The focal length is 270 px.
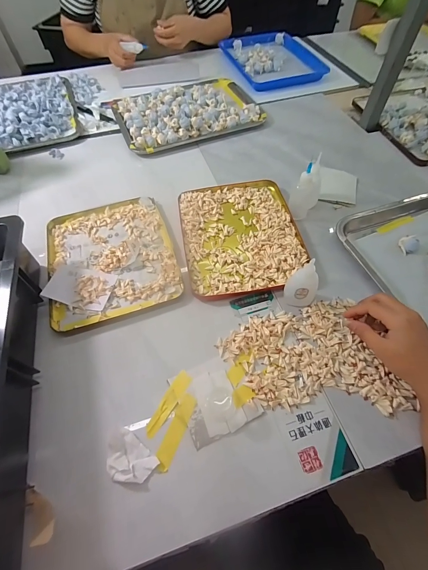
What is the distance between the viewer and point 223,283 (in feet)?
1.419

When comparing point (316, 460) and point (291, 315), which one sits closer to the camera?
point (316, 460)

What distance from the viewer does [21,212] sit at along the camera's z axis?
53.4 cm

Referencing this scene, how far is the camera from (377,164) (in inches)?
24.09

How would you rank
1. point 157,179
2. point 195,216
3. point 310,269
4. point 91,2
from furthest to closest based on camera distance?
point 91,2
point 157,179
point 195,216
point 310,269

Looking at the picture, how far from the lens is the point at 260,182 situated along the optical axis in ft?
1.853

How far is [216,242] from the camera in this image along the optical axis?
485 mm

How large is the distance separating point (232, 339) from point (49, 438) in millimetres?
253

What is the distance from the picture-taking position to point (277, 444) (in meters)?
0.322

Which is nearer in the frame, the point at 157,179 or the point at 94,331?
the point at 94,331

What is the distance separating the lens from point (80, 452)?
318 mm

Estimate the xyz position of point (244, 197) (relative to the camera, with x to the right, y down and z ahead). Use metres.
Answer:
(0.060, -0.173, 0.539)

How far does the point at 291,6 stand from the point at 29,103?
6.655 feet

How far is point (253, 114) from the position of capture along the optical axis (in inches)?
26.50

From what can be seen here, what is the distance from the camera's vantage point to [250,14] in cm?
175.8

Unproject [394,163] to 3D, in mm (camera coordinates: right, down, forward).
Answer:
(399, -269, 606)

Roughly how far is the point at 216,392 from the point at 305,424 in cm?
11.3

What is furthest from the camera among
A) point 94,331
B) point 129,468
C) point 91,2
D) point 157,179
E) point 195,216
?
point 91,2

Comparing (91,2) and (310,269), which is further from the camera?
(91,2)

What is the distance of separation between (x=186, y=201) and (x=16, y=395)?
39.0cm

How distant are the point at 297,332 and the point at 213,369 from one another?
0.131m

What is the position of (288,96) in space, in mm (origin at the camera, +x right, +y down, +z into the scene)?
(207, -525, 760)

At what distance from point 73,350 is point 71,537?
0.666ft
